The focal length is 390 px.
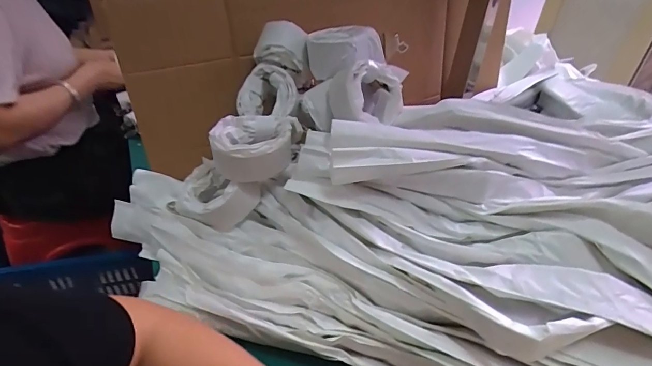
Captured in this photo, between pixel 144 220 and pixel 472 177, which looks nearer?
pixel 472 177

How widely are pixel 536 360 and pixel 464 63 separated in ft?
1.79

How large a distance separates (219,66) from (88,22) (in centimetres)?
160.2

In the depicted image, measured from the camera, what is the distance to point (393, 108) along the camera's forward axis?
1.699 feet

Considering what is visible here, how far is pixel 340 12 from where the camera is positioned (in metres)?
0.79

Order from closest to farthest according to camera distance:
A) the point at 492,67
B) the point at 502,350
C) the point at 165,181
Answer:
1. the point at 502,350
2. the point at 165,181
3. the point at 492,67

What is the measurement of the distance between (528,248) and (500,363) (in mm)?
118

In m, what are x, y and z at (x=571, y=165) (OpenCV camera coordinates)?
(0.310, -0.022, 0.491)

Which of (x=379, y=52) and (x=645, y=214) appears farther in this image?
(x=379, y=52)

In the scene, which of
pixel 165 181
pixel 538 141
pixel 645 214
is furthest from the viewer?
pixel 165 181

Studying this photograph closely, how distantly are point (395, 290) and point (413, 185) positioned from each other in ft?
0.42

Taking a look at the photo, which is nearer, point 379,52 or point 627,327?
point 627,327

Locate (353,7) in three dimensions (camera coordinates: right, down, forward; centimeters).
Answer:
(5.7, -36.2, 80.3)

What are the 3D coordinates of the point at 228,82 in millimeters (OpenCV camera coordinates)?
(-163, -169, 656)

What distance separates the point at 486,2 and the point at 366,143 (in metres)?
0.36

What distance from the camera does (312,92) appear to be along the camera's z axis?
56.1cm

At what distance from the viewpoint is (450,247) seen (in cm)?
42.7

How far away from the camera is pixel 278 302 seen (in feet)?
1.50

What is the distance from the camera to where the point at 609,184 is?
49.7 cm

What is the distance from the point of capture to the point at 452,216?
1.571 ft

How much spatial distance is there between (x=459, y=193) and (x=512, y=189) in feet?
0.21

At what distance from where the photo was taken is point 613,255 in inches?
14.94

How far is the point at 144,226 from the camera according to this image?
550mm
